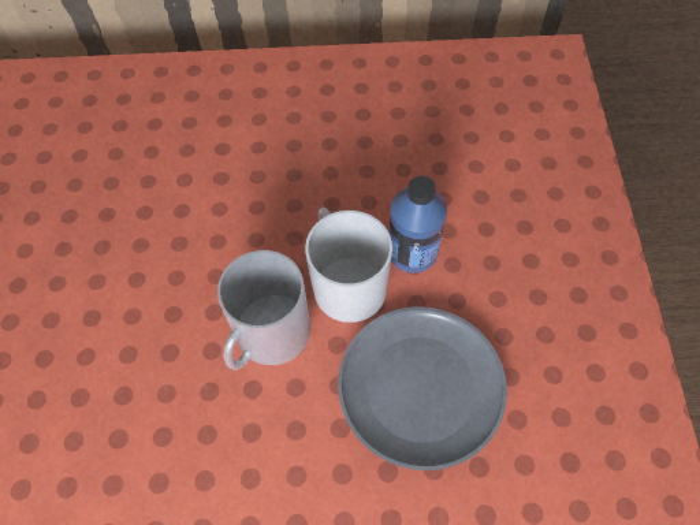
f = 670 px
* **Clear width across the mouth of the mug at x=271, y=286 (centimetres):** 8.5 cm
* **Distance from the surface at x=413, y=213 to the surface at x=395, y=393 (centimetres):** 20.3 cm
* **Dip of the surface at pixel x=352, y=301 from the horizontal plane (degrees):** 89 degrees
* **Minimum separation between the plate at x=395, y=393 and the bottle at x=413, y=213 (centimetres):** 5.5 cm
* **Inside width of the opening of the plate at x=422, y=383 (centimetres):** 18.0 cm
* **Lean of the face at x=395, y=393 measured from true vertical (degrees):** 90 degrees
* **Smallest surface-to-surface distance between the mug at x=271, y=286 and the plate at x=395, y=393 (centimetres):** 4.9 cm
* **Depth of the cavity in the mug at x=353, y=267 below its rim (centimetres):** 10.2 cm
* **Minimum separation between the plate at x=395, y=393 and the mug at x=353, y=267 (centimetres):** 1.1 cm
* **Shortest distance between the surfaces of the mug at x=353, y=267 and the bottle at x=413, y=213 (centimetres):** 1.6 cm
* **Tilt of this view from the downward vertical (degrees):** 28 degrees
